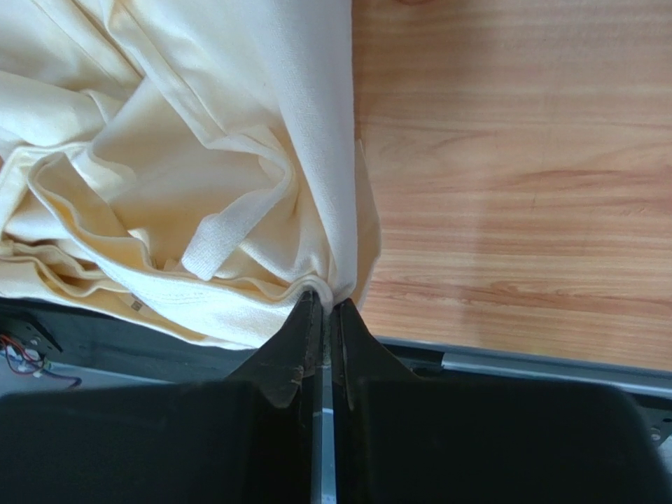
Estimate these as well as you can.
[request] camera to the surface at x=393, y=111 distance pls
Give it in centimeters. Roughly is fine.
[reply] 22 centimeters
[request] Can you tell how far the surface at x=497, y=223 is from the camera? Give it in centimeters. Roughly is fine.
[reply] 25 centimeters
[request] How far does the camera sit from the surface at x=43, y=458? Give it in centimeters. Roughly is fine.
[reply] 3 centimeters
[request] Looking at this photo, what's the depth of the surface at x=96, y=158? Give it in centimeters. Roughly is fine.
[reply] 23 centimeters
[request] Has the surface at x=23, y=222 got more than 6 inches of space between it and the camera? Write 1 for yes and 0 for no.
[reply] 1
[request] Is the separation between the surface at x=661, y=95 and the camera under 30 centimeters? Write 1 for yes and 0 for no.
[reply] 1
